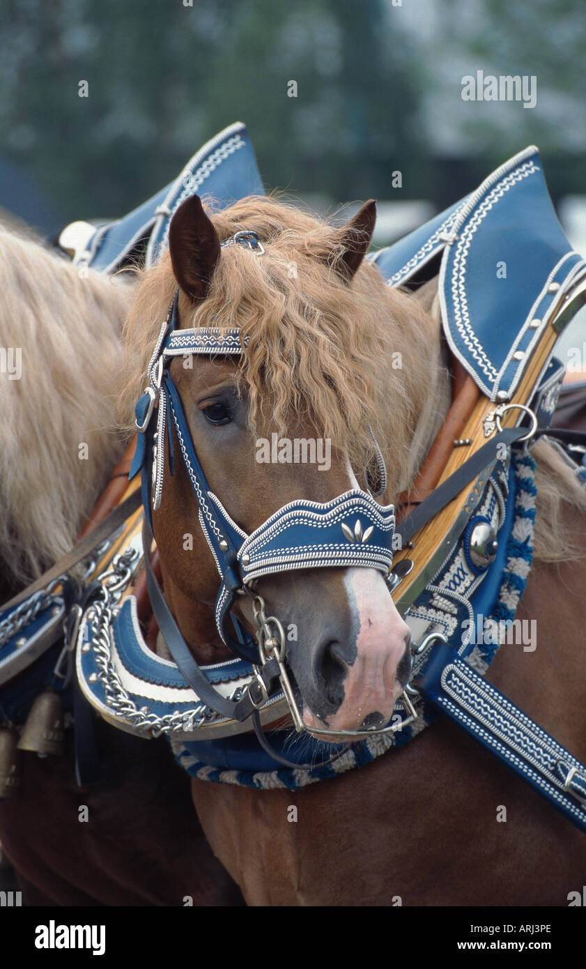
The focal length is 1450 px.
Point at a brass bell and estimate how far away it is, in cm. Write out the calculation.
Position in the image: (44, 726)
Edge pixels: (40, 753), (49, 690)
Span in pixels = √((49 - 40)² + (753 - 690)²) = 64 px
True span ≈ 8.5 cm
Depth = focal length × true span / span in pixels = 1450 × 8.5 / 64 = 192.6 cm
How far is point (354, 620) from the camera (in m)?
1.415
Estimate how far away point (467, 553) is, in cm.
167.7
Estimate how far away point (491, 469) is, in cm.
170.8
